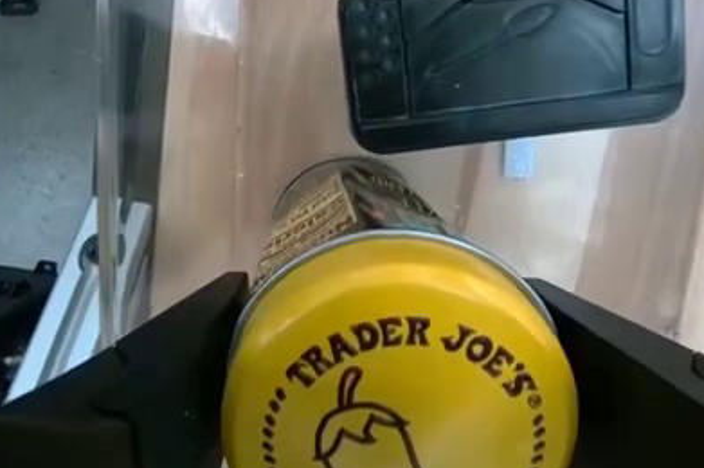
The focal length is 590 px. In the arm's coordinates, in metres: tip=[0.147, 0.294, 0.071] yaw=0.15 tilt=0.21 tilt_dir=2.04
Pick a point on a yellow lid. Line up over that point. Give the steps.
Yellow lid: at (400, 398)
Going straight down, the gripper lands at: (386, 300)
Error right in the image ≈ 0.001 m
Error up in the image ≈ 0.001 m
Image right, in the arm's axes = (cos(yaw), sin(yaw)) = (cos(0.15), sin(0.15)) = (0.989, 0.149)
Image up, in the arm's axes = (-sin(yaw), cos(yaw)) = (-0.149, 0.989)
Move = error right · image right + error up · image up = 0.001 · (0.989, 0.149) + 0.001 · (-0.149, 0.989) = (0.001, 0.001) m
Target = tip + move = (0.147, 0.294) + (0.001, 0.001) = (0.148, 0.295) m
Distance to move = √(0.001² + 0.001²) = 0.001 m
Lined up before the move (within 0.02 m)? 0.001 < 0.02, so yes
